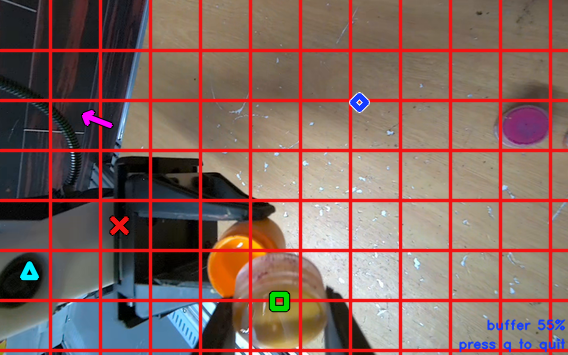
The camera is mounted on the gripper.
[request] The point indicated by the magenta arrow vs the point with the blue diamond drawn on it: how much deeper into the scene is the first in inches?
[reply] 11.5 inches
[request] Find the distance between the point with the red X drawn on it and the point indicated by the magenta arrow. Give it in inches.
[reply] 24.5 inches
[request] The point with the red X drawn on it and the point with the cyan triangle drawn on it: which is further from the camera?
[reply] the point with the red X drawn on it
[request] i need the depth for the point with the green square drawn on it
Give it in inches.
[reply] 3.2 inches
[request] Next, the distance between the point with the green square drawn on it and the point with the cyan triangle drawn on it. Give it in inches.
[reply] 4.2 inches
